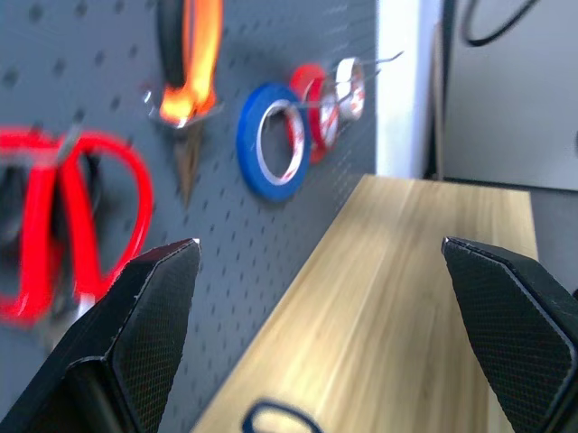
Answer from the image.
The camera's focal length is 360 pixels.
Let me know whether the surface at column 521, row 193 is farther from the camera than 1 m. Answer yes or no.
No
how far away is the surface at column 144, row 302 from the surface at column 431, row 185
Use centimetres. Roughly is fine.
66 cm
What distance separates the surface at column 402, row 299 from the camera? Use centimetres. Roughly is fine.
42 cm
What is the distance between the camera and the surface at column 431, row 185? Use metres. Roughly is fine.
0.65 m
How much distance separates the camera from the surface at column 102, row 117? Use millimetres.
194 mm
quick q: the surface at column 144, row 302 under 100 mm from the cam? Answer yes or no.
Yes
